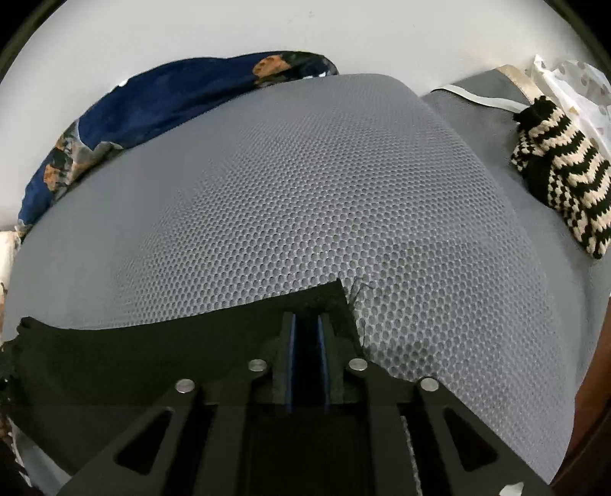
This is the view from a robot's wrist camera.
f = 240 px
Say the depth of the surface at <200, 285>. In centimeters, please.
15.4 cm
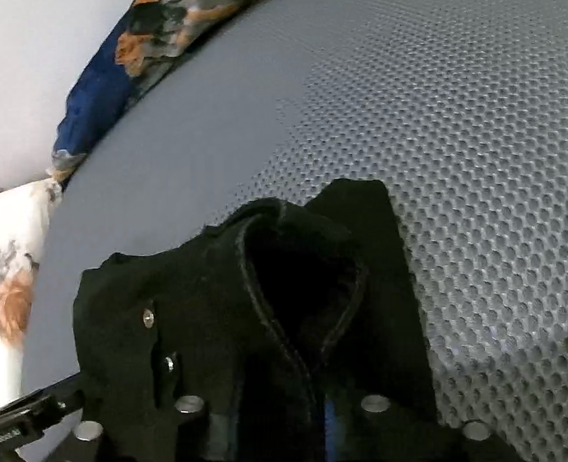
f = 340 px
Say the depth of the surface at <66, 50>. In centimeters, please.
47.4 cm
